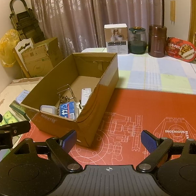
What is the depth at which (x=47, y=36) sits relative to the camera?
5.660 ft

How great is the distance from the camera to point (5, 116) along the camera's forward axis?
0.775 m

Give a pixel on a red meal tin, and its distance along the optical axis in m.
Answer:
[181, 49], 0.563 m

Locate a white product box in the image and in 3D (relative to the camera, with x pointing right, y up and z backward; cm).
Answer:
(116, 39), at (10.5, 34.9, -65.1)

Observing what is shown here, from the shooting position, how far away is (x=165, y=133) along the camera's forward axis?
30.9 centimetres

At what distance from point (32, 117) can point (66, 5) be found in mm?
1692

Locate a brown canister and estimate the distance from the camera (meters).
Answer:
(157, 41), 0.586 meters

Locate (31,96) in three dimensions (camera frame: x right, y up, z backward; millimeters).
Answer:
(-218, 7, -356)

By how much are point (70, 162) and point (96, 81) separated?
0.502 metres

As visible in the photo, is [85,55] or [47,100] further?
[85,55]

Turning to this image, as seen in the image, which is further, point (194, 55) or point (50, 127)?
point (194, 55)

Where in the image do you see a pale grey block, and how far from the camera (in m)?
(48, 108), 0.385 m

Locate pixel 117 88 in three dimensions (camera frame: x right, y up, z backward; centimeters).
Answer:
(7.9, 3.8, -49.5)

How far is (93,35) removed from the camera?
1565 millimetres

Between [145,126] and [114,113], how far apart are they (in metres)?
0.114

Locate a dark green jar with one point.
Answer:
(137,40)

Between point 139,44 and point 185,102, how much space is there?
44.9cm

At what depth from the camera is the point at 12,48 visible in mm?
1107

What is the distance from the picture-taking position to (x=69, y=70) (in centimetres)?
53.6

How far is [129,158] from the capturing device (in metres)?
0.281

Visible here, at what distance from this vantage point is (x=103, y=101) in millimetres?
383

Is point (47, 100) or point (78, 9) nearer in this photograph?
point (47, 100)
